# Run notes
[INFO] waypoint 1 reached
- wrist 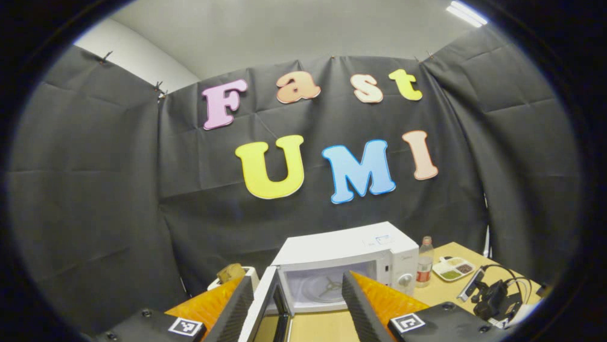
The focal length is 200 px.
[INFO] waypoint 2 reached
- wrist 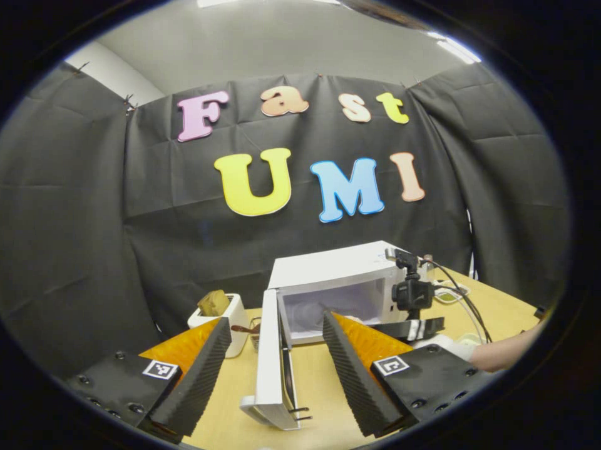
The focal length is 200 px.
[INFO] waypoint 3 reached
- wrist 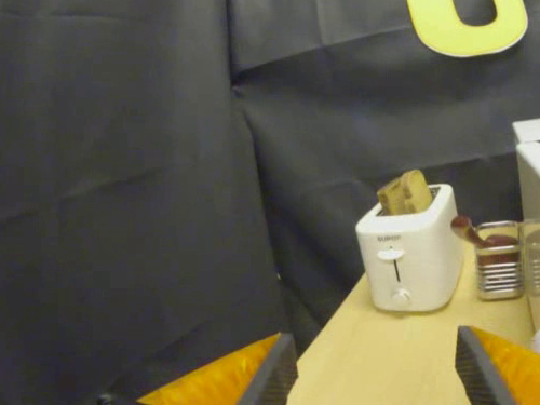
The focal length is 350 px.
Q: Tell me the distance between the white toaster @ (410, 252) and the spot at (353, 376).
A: 22.0 centimeters
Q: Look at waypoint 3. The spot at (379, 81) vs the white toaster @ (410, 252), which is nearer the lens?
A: the white toaster @ (410, 252)
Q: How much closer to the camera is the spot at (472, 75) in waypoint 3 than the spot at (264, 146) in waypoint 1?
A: 30.9 centimeters
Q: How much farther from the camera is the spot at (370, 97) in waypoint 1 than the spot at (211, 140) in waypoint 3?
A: 23.4 centimeters
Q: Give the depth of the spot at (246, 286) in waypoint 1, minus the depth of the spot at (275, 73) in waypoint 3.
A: -75.0 centimeters
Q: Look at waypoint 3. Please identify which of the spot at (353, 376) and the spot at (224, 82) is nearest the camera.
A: the spot at (353, 376)
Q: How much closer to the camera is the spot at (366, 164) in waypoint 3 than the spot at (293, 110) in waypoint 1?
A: 21.2 centimeters
